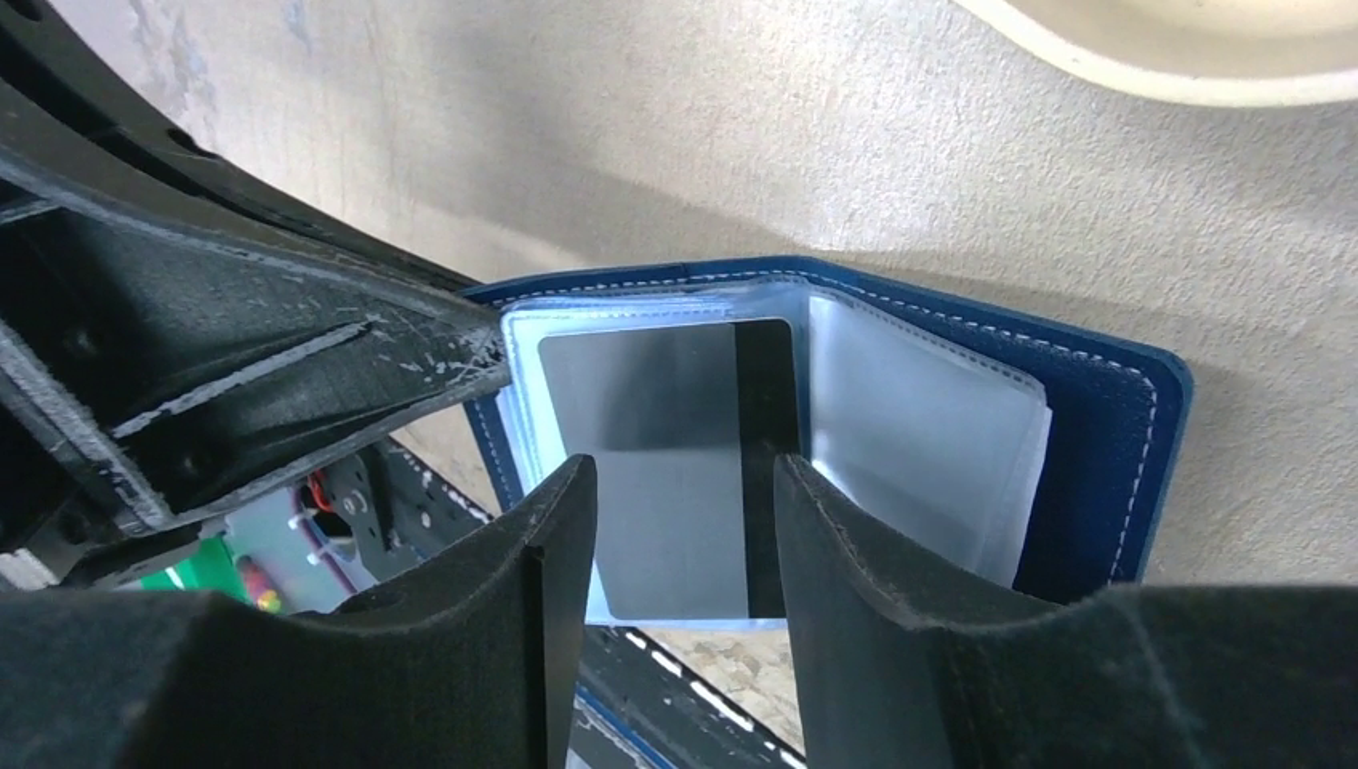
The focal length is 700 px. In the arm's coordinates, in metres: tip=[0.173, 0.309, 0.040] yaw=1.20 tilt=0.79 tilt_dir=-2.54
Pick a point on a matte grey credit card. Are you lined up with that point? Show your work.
Matte grey credit card: at (671, 396)
Spot straight below the gripper: (715, 446)
Error right in the image ≈ -0.010 m
Error up in the image ≈ 0.011 m
Image right, in the arm's axes = (cos(yaw), sin(yaw)) = (cos(1.20), sin(1.20)) = (0.362, 0.932)
Image up, in the arm's axes = (-sin(yaw), cos(yaw)) = (-0.932, 0.362)
Move = error right × image right + error up × image up = -0.010 × (0.362, 0.932) + 0.011 × (-0.932, 0.362) = (-0.014, -0.005) m
Target = tip + move = (0.173, 0.309) + (-0.014, -0.005) = (0.159, 0.304) m
Length of the move = √((-0.014)² + (-0.005)²) = 0.015 m
Lined up (within 0.02 m)? 0.015 < 0.02, so yes
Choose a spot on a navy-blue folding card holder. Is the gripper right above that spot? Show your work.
Navy-blue folding card holder: at (1120, 383)
Spot straight below the gripper: (715, 446)
Error right in the image ≈ 0.070 m
Error up in the image ≈ 0.032 m
Image right, in the arm's axes = (cos(yaw), sin(yaw)) = (cos(1.20), sin(1.20)) = (0.362, 0.932)
Image up, in the arm's axes = (-sin(yaw), cos(yaw)) = (-0.932, 0.362)
Move = error right × image right + error up × image up = 0.070 × (0.362, 0.932) + 0.032 × (-0.932, 0.362) = (-0.004, 0.077) m
Target = tip + move = (0.173, 0.309) + (-0.004, 0.077) = (0.169, 0.386) m
Length of the move = √((-0.004)² + 0.077²) = 0.077 m
Lined up (within 0.02 m)? 0.077 ≥ 0.02, so no
